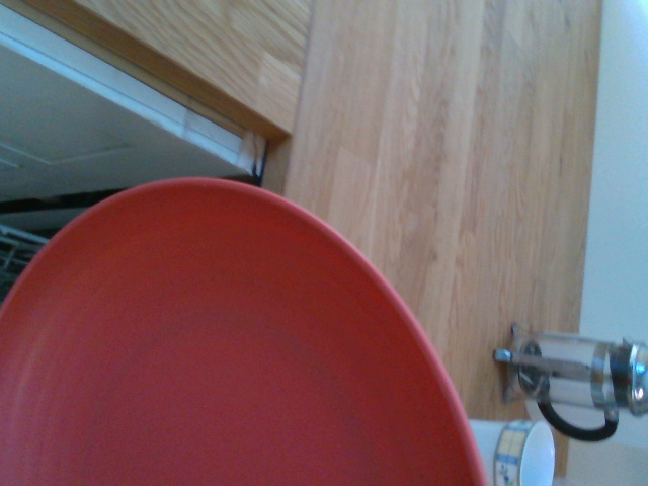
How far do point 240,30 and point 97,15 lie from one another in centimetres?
9.3

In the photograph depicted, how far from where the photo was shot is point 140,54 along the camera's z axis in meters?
0.357

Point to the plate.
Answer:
(222, 355)

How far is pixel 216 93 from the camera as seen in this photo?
15.28 inches

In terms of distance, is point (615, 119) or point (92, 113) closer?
point (92, 113)

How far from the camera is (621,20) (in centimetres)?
108.8

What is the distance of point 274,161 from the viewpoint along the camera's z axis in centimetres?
43.8

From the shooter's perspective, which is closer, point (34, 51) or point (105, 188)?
point (34, 51)

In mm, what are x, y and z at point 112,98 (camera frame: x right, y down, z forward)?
(-127, -83, 371)

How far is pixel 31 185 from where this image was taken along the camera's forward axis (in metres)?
0.612

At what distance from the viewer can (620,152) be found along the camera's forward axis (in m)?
1.042

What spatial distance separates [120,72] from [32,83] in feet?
0.174

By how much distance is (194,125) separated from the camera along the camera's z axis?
0.412 meters

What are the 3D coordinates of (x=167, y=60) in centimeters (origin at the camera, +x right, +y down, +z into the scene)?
(-9.2, -10.3, 36.0)

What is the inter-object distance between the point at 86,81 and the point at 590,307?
2.980 feet

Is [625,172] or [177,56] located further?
[625,172]

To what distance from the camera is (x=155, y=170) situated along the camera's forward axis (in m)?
0.482

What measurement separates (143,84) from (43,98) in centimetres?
6.6
